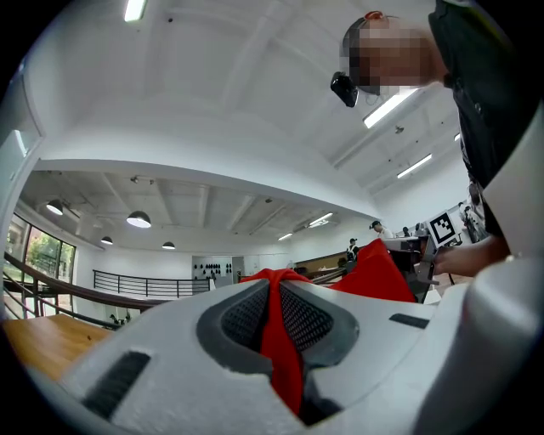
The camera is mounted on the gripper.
[request] Need depth of the spot at (251, 116) from the camera.
[reply] approximately 2.13 m
[request] camera to the spot at (269, 255) distance pls
[reply] approximately 6.77 m
[request] Range to the spot at (314, 121)?
[reply] approximately 2.28 m
[request] Estimate the distance from the camera to the spot at (187, 197).
[reply] approximately 4.04 m
[request] How far from the camera would you say the spot at (226, 239) is?
[reply] approximately 6.43 m
[request] Say how far the spot at (226, 239) is from the spot at (291, 110).
[reply] approximately 6.09 m
[request] Tell me the distance between the camera and the spot at (195, 230).
[reply] approximately 5.79 m
